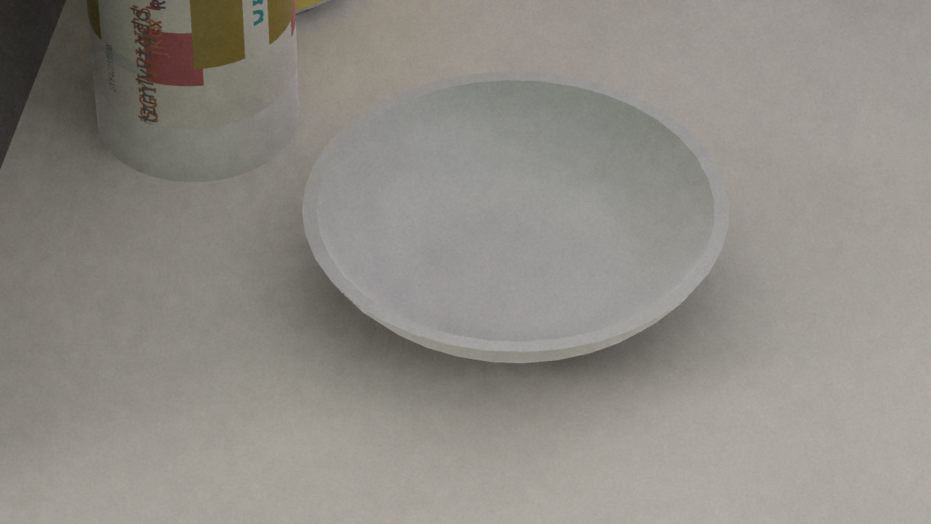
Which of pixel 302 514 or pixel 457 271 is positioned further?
pixel 457 271

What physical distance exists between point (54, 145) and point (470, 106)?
0.302 feet

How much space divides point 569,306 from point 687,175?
0.039 m

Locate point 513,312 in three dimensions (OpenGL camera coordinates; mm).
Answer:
(10, -10, -772)

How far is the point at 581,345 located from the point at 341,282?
0.051 metres

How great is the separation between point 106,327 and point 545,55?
0.128 meters

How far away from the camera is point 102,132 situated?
2.679 ft

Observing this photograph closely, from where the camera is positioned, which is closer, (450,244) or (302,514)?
(302,514)

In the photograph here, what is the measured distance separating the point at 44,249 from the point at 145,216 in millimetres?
23

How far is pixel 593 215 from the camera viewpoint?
0.795 m

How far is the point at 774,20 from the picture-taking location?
0.851 metres

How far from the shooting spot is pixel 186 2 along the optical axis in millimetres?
776

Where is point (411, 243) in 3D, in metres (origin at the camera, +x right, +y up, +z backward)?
(-0.011, 0.004, -0.788)

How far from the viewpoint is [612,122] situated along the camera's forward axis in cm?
80.0

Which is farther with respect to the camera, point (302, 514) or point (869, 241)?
point (869, 241)

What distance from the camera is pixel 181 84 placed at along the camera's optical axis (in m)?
0.791

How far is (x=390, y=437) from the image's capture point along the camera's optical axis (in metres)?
0.751

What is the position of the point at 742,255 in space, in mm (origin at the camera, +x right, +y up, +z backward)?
(58, 1, -791)

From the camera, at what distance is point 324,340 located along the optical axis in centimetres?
77.2

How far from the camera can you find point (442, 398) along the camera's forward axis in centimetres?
75.9

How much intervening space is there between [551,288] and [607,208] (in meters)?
0.027
